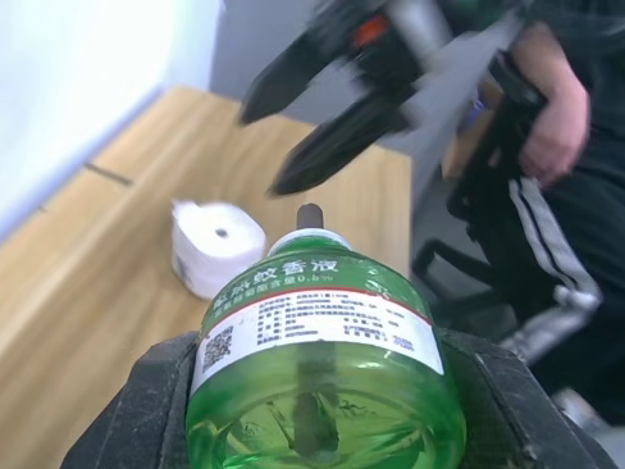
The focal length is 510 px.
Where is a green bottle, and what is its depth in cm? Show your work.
Pixel: (325, 417)
Edges: (186, 428), (436, 339)
Size in the image = sqrt((436 - 186)^2 + (428 - 339)^2) = 265 px
Real size: about 4.0 cm
Depth = focal length * real size / size in the image = 510 * 4.0 / 265 = 7.7 cm
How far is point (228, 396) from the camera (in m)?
0.071
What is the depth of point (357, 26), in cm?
22.6
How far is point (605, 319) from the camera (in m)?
0.896
